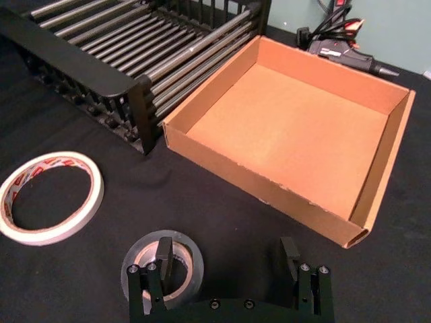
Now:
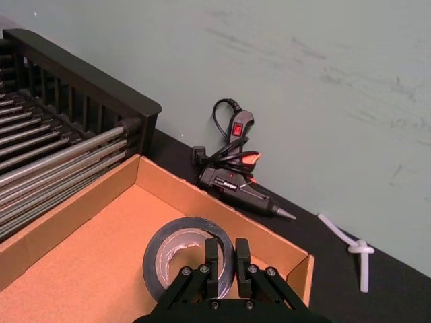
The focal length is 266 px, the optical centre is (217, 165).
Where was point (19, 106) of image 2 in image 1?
[162, 20]
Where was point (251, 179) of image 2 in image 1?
[354, 45]
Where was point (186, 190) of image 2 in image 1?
[299, 57]
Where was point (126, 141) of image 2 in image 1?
[250, 24]
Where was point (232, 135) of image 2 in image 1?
[335, 6]
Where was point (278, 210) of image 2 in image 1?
[380, 69]
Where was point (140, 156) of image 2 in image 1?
[260, 36]
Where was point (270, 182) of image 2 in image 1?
[372, 49]
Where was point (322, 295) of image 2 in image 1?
[421, 127]
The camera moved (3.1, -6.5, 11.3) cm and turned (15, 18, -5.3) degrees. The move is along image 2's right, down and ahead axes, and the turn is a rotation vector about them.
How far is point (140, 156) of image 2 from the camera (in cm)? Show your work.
Same point in image 1: (260, 36)
Lens distortion: small
With the camera's turn undone = (260, 36) rotated by (-15, -18, 5.3) degrees = (183, 115)
Disparity in x = 183 - 140 = 43 px
Pixels from centre = 183 - 217 = -34 px
Depth = (focal length * move right - pixels from centre * move ahead) / disparity = (266 * 3.1 - (-34) * 11.3) / 43 = (824.6 - (-384.2)) / 43 = 1208.8 / 43 = 28.1 cm
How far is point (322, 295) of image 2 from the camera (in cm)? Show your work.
Same point in image 1: (421, 127)
Lens distortion: small
With the camera's turn undone = (421, 127) rotated by (-15, -18, 5.3) degrees = (311, 211)
Disparity in y = 211 - 295 = -84 px
Pixels from centre = 211 - 165 = 46 px
Depth = (focal length * move down - pixels from centre * move ahead) / disparity = (266 * (-6.5) - 46 * 11.3) / (-84) = (-1729 - 519.8) / (-84) = -2248.8 / (-84) = 26.8 cm
